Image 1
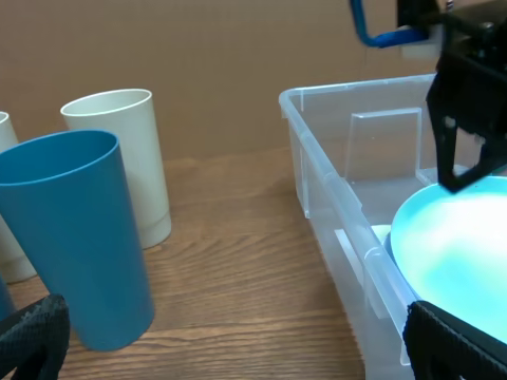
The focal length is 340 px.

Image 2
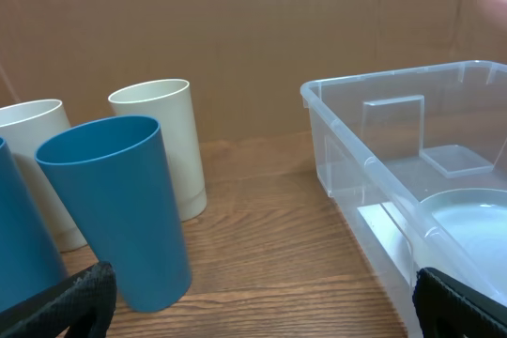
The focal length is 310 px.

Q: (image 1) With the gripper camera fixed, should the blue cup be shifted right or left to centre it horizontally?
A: Right.
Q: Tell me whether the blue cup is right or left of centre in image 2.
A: Left.
